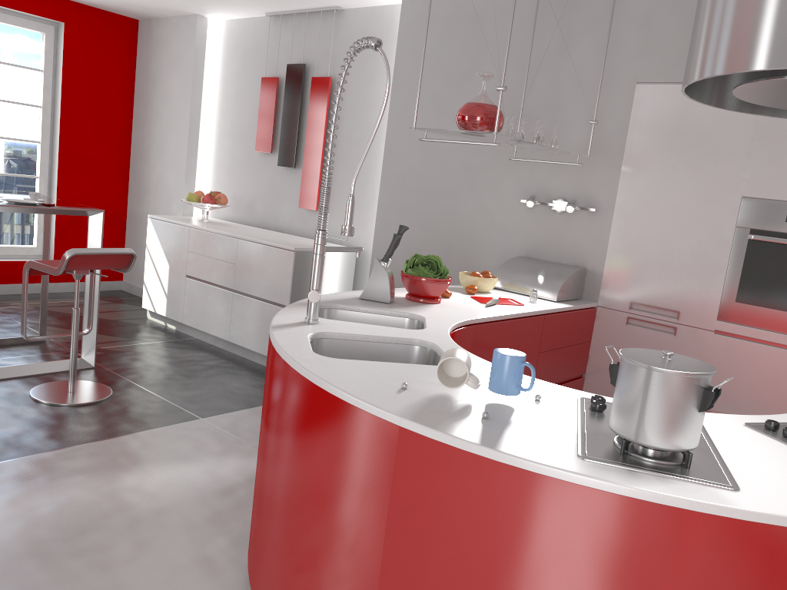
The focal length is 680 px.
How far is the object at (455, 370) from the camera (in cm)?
168.4
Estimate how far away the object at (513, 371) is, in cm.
167.9
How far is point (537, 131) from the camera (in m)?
3.33
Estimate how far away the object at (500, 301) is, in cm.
327.1
